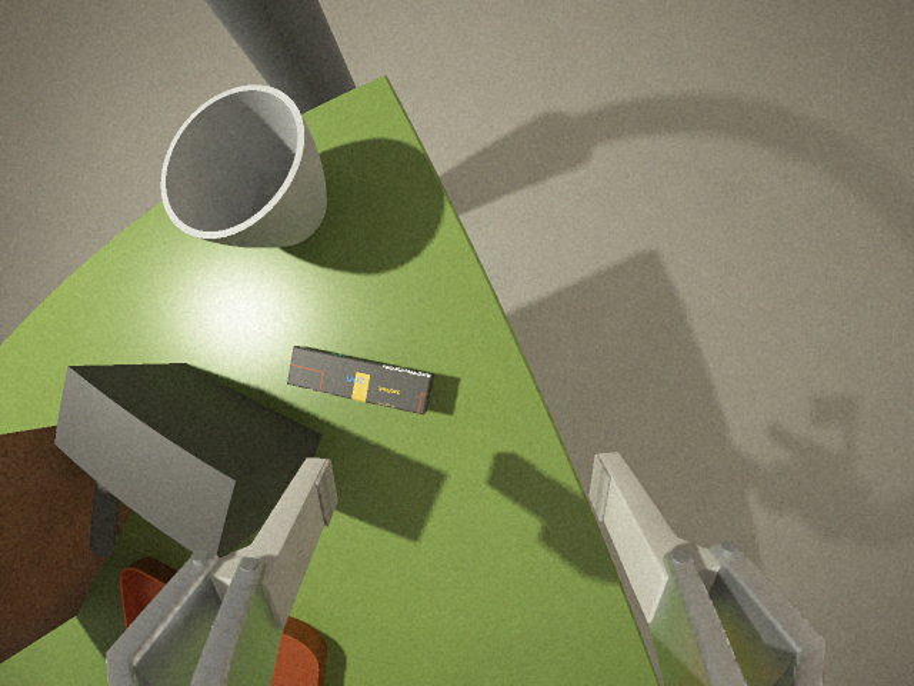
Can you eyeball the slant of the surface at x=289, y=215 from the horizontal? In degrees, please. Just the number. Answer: 83
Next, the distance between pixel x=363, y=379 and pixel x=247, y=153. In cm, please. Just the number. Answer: 14.6
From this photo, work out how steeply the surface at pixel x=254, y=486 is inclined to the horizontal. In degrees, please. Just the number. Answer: 90
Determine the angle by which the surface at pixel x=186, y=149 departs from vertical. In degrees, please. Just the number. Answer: 4
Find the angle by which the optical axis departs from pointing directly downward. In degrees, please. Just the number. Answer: 2
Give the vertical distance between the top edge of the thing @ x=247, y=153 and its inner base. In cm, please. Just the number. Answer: 7.2
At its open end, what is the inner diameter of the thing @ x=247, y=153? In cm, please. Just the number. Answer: 7.2
